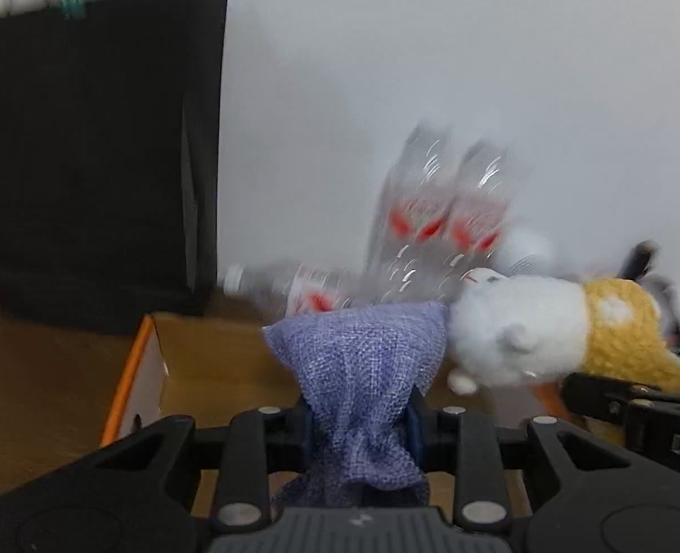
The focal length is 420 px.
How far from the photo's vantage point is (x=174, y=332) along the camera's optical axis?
1.092ft

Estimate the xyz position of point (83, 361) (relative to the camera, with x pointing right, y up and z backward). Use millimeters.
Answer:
(-256, -82, -354)

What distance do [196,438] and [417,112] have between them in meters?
0.383

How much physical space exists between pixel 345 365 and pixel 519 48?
1.283ft

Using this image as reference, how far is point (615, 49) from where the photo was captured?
0.342 meters

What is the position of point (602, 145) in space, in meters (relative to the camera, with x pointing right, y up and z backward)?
(0.309, 0.160, -0.410)

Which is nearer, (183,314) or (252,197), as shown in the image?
(183,314)

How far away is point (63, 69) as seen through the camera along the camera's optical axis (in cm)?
25.1

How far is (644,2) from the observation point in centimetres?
30.3

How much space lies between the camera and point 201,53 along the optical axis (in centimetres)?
29.4

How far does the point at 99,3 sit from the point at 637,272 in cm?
69.4

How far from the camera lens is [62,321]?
374 mm

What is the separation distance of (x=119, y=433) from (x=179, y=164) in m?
0.200

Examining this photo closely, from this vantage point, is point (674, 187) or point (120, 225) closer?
point (120, 225)

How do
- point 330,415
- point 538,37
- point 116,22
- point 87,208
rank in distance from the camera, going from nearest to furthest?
point 330,415 < point 116,22 < point 87,208 < point 538,37

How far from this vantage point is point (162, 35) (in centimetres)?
24.5

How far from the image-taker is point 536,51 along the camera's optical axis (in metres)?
0.353

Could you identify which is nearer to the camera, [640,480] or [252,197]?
[640,480]

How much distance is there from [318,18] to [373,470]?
0.379m

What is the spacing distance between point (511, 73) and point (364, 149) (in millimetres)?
176

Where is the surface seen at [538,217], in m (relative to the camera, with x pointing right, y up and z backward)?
(0.240, 0.073, -0.466)

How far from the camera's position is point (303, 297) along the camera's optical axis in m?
0.403

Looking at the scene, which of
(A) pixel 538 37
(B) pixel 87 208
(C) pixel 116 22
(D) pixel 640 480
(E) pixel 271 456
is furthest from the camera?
(A) pixel 538 37
